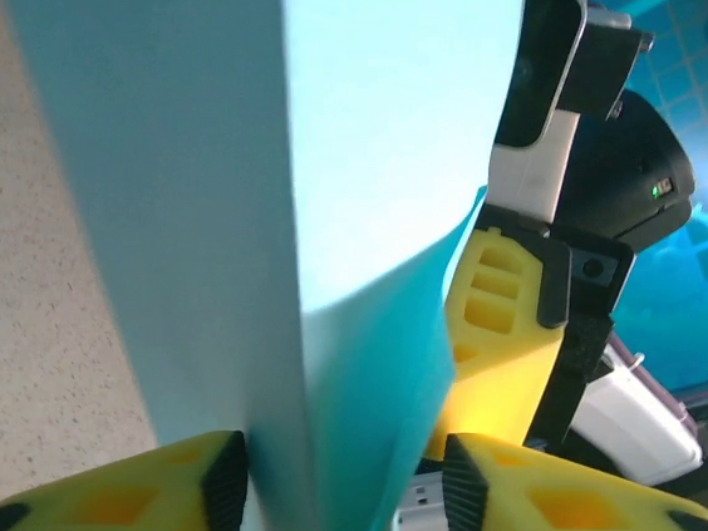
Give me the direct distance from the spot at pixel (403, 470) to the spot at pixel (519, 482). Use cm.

Around 2.5 centimeters.

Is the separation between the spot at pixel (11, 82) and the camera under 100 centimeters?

Yes.

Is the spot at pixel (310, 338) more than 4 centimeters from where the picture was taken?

Yes.

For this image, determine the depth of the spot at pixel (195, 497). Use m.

Its depth is about 0.064 meters.

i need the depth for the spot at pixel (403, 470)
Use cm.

Depth: 8.9 centimeters.

